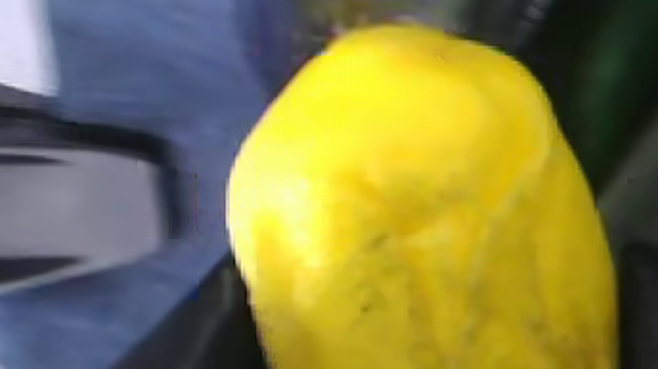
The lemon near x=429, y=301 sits 23 mm from the gripper's fingertips.
